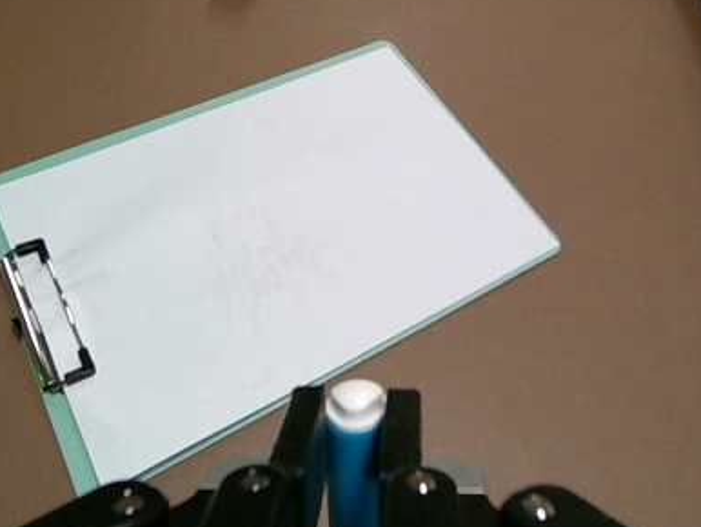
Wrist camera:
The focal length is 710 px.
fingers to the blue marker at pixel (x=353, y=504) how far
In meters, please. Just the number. 0.018
